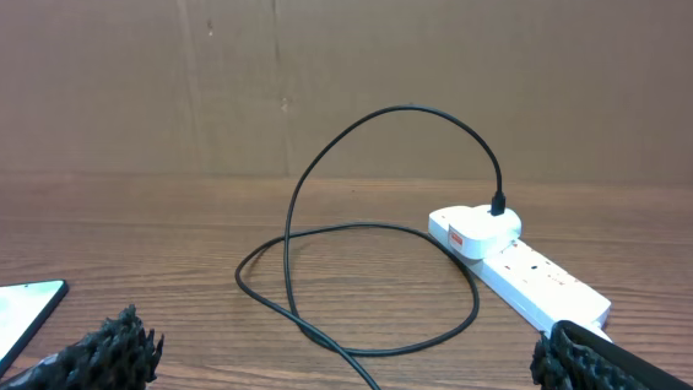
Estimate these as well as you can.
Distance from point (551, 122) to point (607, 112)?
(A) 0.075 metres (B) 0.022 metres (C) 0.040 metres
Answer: A
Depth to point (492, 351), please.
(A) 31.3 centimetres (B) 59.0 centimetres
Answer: A
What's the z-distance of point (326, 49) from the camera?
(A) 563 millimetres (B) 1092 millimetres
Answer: A
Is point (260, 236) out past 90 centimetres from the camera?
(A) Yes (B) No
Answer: B
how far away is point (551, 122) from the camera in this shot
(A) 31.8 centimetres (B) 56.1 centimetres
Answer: B
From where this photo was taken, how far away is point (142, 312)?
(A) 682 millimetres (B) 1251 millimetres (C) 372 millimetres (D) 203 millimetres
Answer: C
